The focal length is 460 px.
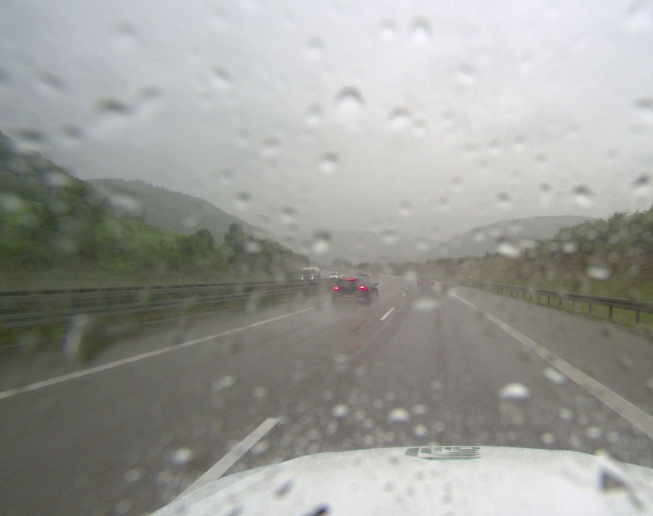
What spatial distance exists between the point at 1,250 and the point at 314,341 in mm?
42132

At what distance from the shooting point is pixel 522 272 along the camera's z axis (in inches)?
1988

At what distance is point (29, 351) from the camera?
42.9ft

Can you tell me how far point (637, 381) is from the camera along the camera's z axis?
5.39 metres

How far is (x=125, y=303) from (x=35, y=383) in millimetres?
9969

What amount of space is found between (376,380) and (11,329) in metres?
10.8

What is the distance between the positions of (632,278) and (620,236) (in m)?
13.2

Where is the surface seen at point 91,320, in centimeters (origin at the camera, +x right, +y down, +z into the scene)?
(-724, 203, 1707)

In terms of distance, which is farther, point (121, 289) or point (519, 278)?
point (519, 278)

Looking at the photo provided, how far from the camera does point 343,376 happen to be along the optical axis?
7142 mm

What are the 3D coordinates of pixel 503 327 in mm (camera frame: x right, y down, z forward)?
(5181, 1997, 12400)

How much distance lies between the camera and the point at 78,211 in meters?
59.7

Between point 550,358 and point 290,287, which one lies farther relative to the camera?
point 290,287

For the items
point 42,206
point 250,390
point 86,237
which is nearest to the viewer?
point 250,390

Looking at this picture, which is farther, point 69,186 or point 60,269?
point 69,186

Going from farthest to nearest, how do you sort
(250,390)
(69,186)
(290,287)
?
(69,186) > (290,287) > (250,390)

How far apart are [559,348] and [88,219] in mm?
61475

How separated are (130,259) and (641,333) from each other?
191ft

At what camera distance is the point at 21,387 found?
7.91 metres

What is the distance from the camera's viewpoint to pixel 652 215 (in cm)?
2509

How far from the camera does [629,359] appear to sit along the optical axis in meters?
6.84

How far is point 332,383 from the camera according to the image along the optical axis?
673 cm

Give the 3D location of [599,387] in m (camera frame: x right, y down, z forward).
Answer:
(3.60, 1.69, 5.32)
